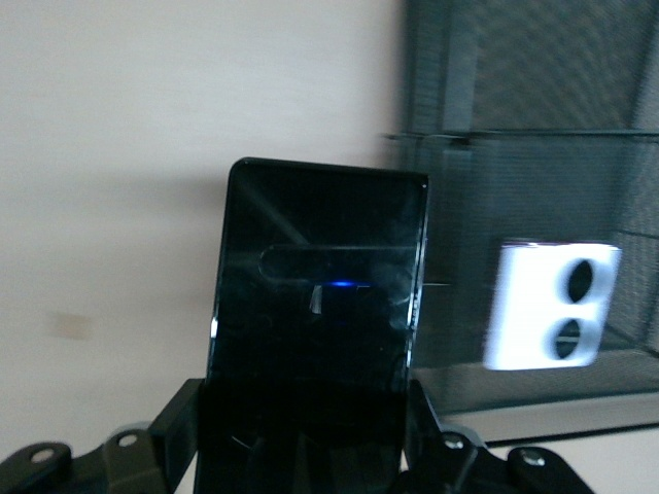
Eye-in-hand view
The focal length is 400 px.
* **nearer to lens (the long black slab at x=320, y=310 / the spot at x=100, y=234):** the long black slab at x=320, y=310
* **nearer item, the spot at x=532, y=146 vs the spot at x=278, y=189:** the spot at x=278, y=189
* **line length the spot at x=538, y=437 to the spot at x=195, y=313:** 29 centimeters
* **closest between the spot at x=538, y=437 and the spot at x=509, y=169:** the spot at x=538, y=437
* **d(the long black slab at x=320, y=310, the spot at x=83, y=77):** 29 centimeters
* **the spot at x=83, y=77 z distance from camera:** 30 centimeters
